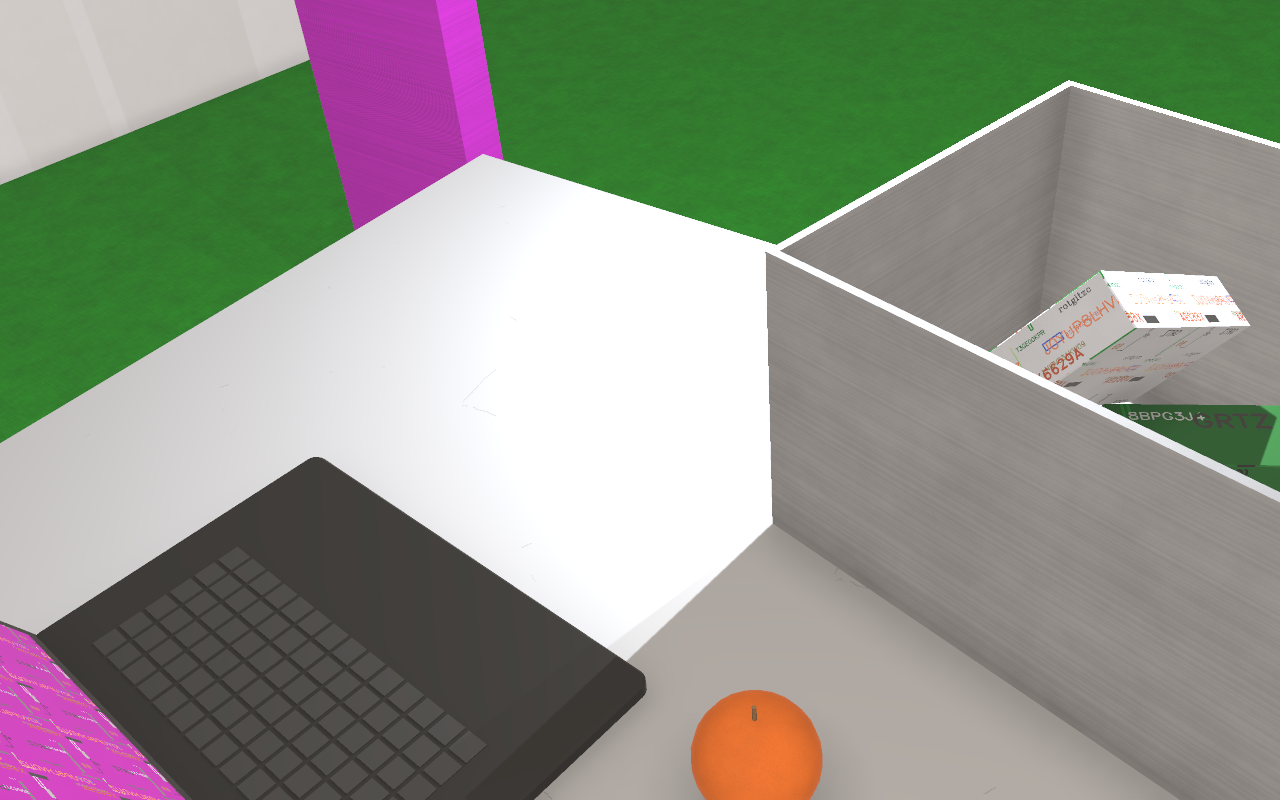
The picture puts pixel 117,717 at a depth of 29.7 inches.
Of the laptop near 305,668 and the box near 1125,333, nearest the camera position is the box.
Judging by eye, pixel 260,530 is 34.5 inches from the camera.
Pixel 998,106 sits 113.8 inches from the camera.
